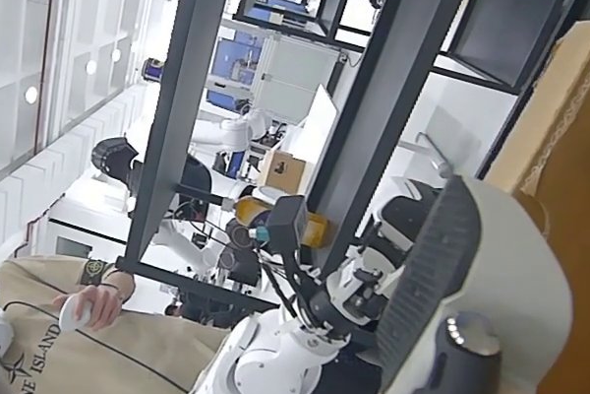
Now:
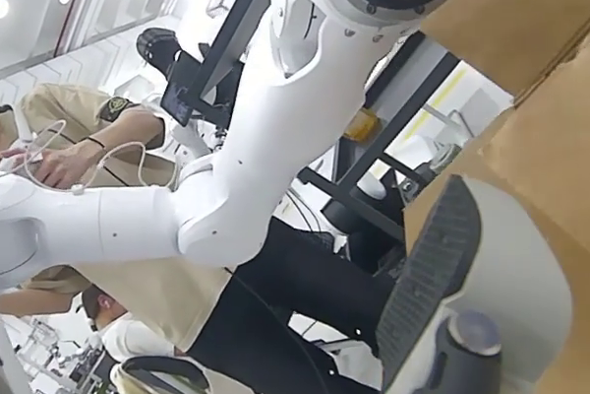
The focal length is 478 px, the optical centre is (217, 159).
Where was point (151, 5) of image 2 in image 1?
[116, 80]
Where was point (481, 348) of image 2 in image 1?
on the gripper
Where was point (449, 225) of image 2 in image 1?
on the gripper
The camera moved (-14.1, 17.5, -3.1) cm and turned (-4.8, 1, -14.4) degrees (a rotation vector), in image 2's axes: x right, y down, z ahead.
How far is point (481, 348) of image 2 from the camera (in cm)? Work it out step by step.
Same point in image 1: it moves with the camera, so can't triangulate
Estimated depth ≈ 6.9 cm
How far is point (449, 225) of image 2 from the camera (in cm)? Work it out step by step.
Same point in image 1: it moves with the camera, so can't triangulate
Estimated depth ≈ 9.0 cm
